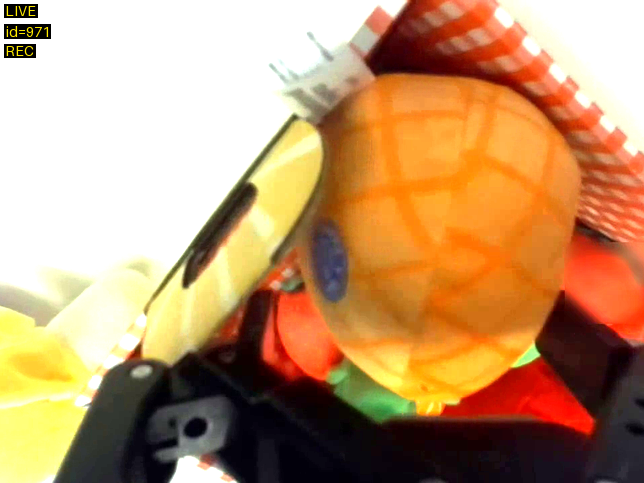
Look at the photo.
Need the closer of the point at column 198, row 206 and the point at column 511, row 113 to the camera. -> point at column 511, row 113
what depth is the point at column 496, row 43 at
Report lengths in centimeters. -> 13.3
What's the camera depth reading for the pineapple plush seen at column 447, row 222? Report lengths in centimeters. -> 12.3
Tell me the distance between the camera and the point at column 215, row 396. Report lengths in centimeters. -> 10.9
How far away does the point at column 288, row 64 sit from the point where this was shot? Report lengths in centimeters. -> 12.1
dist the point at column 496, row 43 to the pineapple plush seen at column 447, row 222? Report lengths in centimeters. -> 5.2
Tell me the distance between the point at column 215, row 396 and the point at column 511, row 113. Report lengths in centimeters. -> 10.4
